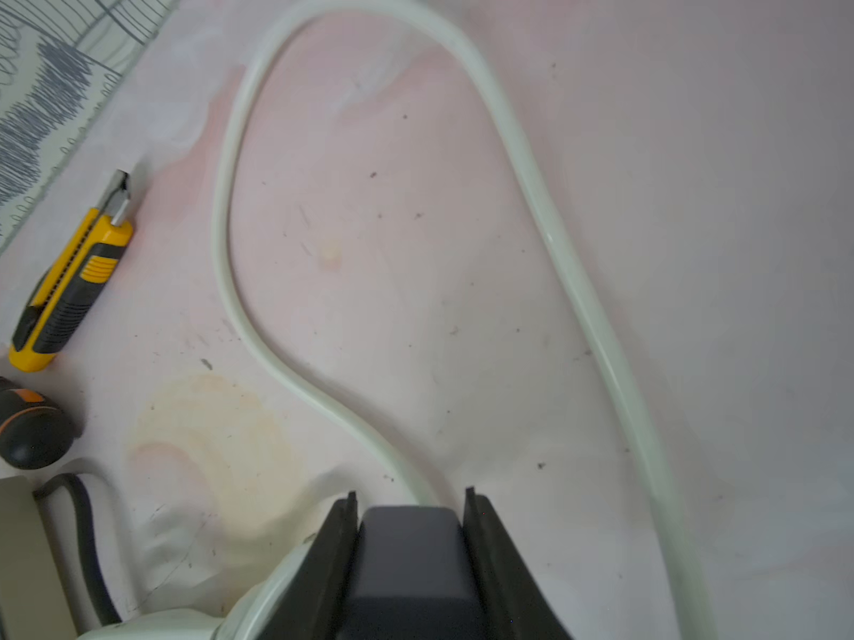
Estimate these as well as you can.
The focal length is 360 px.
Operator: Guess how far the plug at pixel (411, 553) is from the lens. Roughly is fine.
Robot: 79 millimetres
